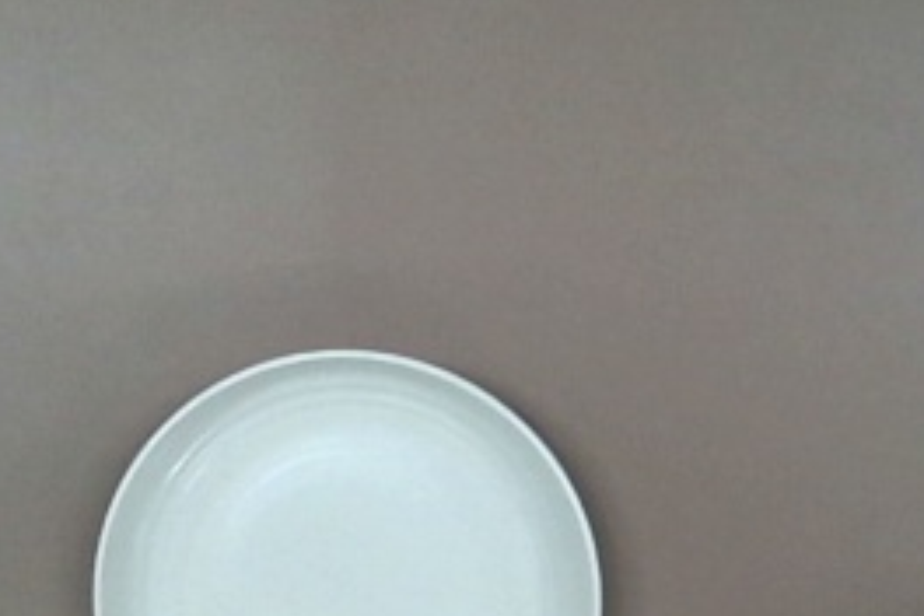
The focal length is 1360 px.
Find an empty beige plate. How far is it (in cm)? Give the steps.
Location: (348, 603)
Opposite edges: (92, 600), (603, 600)
Size in pixels = 603 − 92 = 511 px
Actual size ≈ 19.9 cm
Depth = focal length × actual size ÷ size in pixels = 1360 × 19.9 ÷ 511 = 53.0 cm
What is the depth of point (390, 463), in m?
0.541
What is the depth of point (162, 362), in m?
0.546
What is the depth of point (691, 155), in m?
0.530
